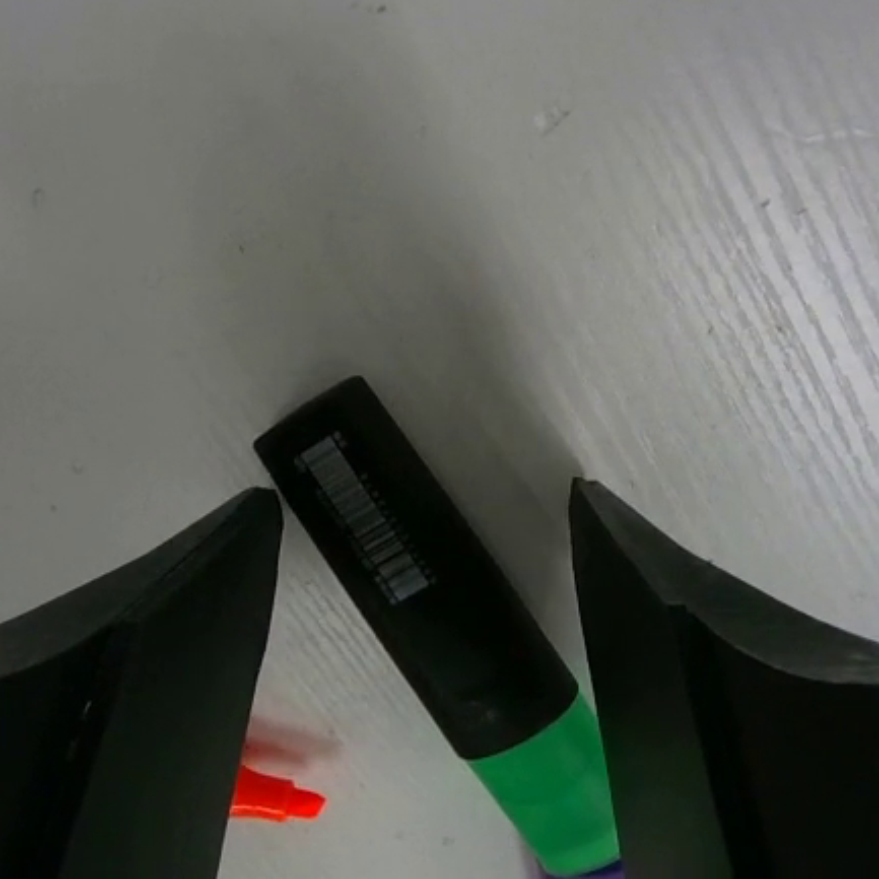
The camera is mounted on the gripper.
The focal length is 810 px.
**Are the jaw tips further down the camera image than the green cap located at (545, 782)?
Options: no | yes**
no

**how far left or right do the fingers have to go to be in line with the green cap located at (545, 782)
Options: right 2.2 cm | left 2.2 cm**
right 2.2 cm

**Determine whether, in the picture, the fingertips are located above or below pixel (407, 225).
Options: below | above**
below

